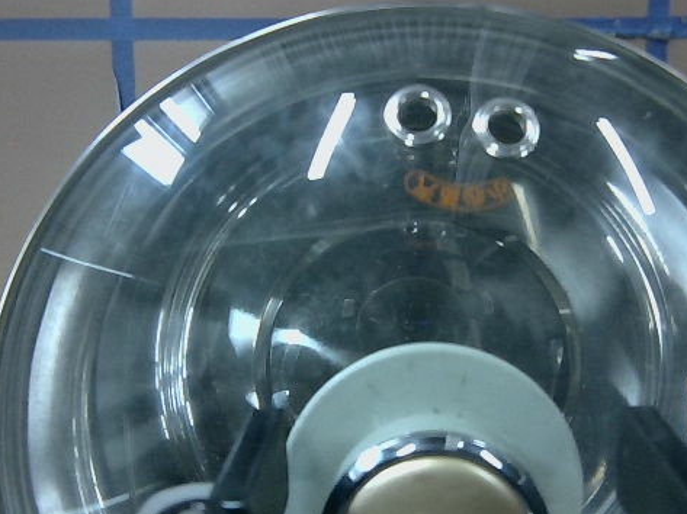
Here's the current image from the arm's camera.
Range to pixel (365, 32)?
~15.0 centimeters

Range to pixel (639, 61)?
~15.6 centimeters

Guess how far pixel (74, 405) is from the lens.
~18.7 centimeters

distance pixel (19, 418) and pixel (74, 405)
~1.4 centimeters

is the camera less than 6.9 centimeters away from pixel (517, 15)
No

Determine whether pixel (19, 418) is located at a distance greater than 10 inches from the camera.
No

